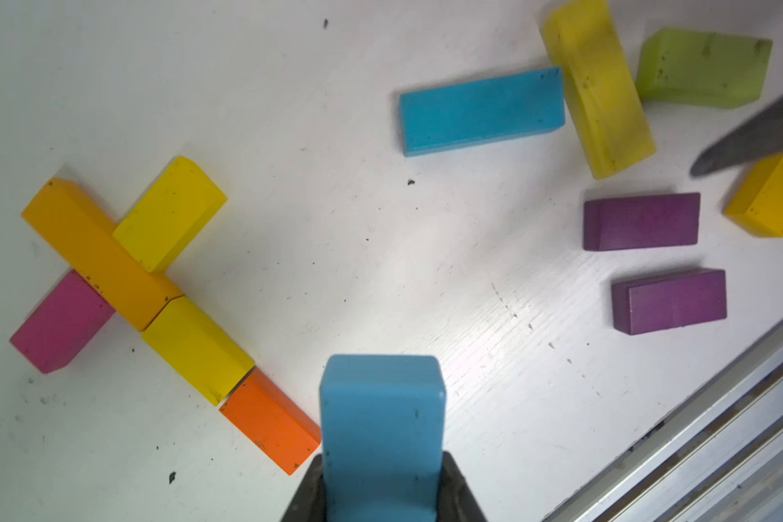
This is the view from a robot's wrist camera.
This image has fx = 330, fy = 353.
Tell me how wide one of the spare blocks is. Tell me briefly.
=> About 29 millimeters.
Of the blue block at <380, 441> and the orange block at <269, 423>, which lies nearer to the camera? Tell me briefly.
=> The blue block, it seems.
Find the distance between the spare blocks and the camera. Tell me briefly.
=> Somewhere near 188 millimeters.
